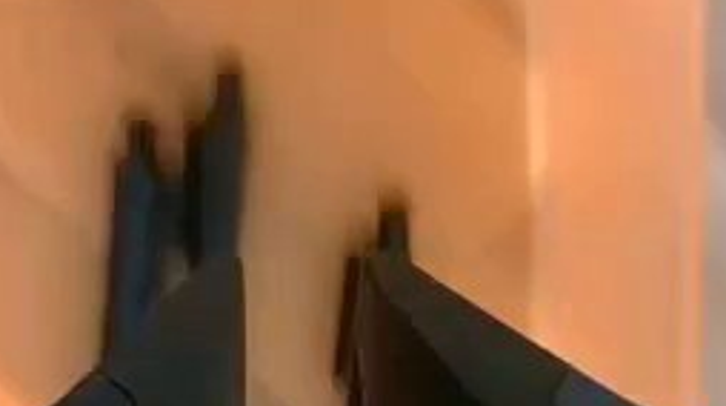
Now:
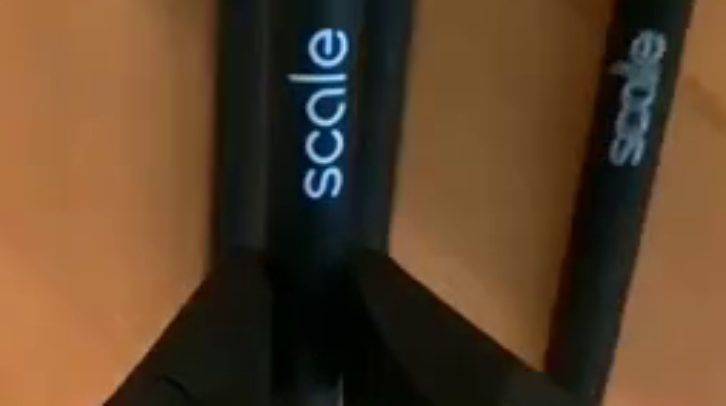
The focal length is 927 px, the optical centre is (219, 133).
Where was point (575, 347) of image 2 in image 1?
out of view
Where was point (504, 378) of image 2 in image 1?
on the gripper
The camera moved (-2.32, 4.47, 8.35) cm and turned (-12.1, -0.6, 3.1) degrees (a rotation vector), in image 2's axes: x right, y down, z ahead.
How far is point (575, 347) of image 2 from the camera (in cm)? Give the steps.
Match in image 1: out of view, so can't triangulate
Depth by eye ≈ 14.6 cm
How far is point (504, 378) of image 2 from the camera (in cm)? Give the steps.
Match in image 1: it moves with the camera, so can't triangulate
Depth by eye ≈ 7.3 cm
